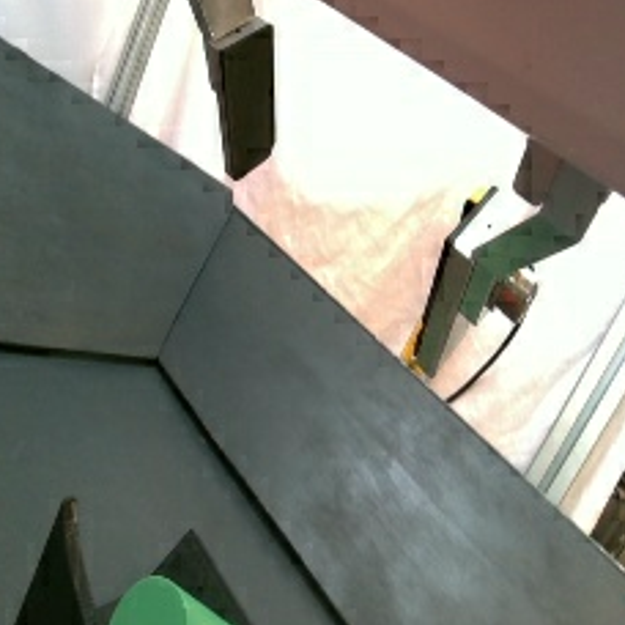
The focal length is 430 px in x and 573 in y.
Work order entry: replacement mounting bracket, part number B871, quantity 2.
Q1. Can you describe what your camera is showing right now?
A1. I see dark grey panels meeting at a corner, a green object at the bottom, and brackets, metal rails and a pale draped sheet beyond the panels.

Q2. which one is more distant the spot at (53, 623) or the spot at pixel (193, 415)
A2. The spot at pixel (193, 415) lies farther out.

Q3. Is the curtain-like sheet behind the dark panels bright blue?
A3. No, it's whitish with a pale peach tint.

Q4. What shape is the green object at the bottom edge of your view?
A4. Cylindrical, with a rounded end.

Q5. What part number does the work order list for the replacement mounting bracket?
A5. The part number listed is B871.

